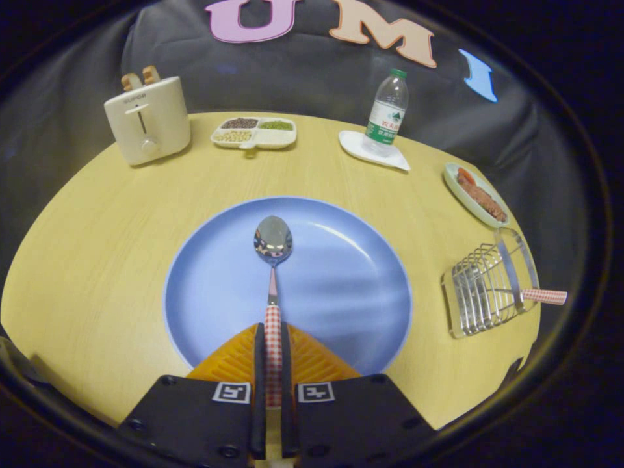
Operator: Pixel (x=301, y=318) and the blue plate @ (x=337, y=279): how much farther off is the second one, in cm?
Robot: 2.8
Operator: Depth estimate for the spoon @ (x=273, y=244), please. Answer in cm.
Robot: 19.2
Operator: Please tell me the depth of pixel (x=402, y=270) as seen from the camera. Answer in cm.
Robot: 18.4
Operator: In three-dimensional space, how far apart are pixel (x=298, y=279) and the table @ (x=103, y=260), in cm?
Robot: 23.1
Operator: In this picture, how far from the camera is the toaster @ (x=148, y=120), in cm?
Robot: 20.7
Operator: I wonder if pixel (x=181, y=353) is further away from the camera than the table @ (x=103, y=260). Return a boolean.
Robot: False
Operator: So how far away from us is pixel (x=298, y=279) in this picture, in cm?
Robot: 18.7
